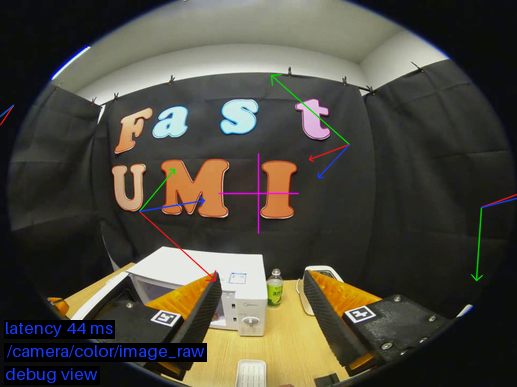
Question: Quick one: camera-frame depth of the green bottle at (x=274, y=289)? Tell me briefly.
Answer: The depth is 533 millimetres.

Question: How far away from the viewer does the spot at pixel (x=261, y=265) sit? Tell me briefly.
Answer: I'd say 538 millimetres.

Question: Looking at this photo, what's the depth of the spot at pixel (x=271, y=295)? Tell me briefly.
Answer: Roughly 535 millimetres.

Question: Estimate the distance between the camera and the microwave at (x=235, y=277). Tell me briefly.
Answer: Its depth is about 445 millimetres.

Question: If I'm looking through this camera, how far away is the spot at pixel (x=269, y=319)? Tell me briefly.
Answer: Roughly 470 millimetres from the viewpoint.

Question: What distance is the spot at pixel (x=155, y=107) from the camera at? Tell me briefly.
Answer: Somewhere near 802 millimetres.

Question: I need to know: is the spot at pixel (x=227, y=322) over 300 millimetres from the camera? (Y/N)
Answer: Y.

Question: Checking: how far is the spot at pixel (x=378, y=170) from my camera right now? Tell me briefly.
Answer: I'd say 822 millimetres.

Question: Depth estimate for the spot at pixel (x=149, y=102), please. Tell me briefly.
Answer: About 793 millimetres from the camera.

